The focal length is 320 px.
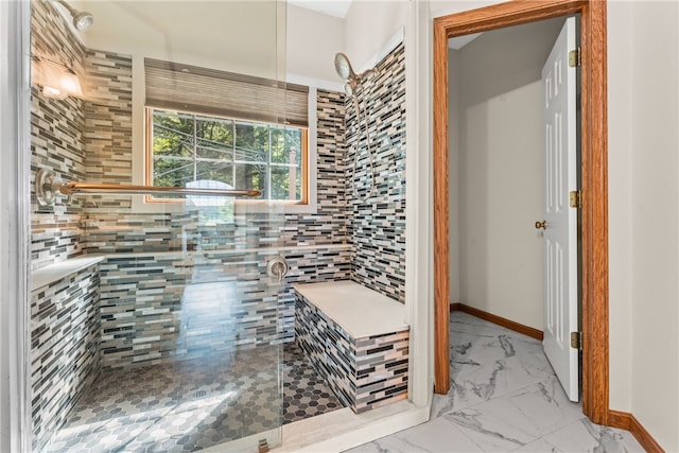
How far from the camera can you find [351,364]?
1.42 m

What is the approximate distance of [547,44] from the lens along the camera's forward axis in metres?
2.27

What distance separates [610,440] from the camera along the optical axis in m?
1.26

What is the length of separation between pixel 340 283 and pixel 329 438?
121 cm

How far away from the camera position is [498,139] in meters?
2.63

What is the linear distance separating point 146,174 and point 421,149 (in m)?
1.19

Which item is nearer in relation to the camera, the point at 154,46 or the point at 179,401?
the point at 179,401

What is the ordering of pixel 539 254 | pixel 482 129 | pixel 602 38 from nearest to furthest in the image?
pixel 602 38 < pixel 539 254 < pixel 482 129

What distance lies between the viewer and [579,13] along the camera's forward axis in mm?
1449

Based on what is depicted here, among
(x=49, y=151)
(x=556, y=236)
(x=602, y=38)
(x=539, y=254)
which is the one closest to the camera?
(x=49, y=151)

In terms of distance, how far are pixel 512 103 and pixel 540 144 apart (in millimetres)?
425

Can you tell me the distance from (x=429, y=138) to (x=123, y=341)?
1.59 meters

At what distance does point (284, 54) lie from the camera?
1282mm

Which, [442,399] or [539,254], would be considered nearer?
[442,399]

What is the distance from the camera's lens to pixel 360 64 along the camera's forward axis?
2363mm

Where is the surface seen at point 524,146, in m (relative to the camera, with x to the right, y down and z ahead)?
(1.41, -0.61, 2.43)

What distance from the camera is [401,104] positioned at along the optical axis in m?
1.84

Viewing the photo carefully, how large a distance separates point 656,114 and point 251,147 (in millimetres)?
1558

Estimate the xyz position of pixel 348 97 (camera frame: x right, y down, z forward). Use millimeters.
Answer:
(71, -1013, 2496)

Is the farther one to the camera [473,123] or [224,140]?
[473,123]

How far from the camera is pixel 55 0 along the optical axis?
3.69 ft

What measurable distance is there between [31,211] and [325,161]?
1.83 meters

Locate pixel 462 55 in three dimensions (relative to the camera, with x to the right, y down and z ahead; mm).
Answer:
(1137, -1585, 2961)
